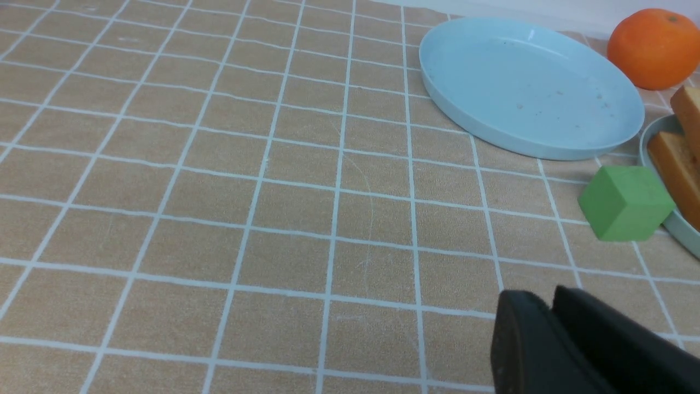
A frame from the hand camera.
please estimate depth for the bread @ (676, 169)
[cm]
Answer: 34.9
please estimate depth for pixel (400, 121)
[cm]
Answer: 36.5
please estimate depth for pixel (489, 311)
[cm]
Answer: 26.3
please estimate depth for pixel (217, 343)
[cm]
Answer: 22.6
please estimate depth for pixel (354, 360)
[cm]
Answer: 23.1
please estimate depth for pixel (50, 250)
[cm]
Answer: 24.6
